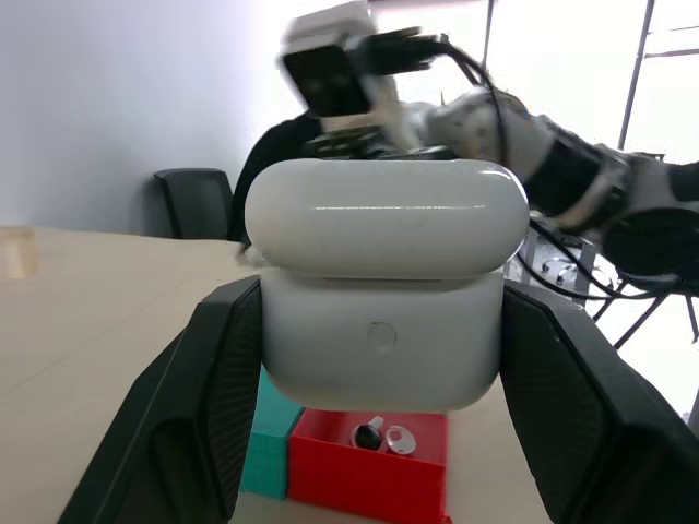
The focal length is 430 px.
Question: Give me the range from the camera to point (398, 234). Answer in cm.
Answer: 7.8cm

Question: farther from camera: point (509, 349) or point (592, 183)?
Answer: point (592, 183)

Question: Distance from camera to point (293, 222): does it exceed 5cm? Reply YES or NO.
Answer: YES

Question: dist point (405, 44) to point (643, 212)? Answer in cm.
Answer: 20.6cm

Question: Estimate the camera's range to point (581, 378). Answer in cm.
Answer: 6.2cm

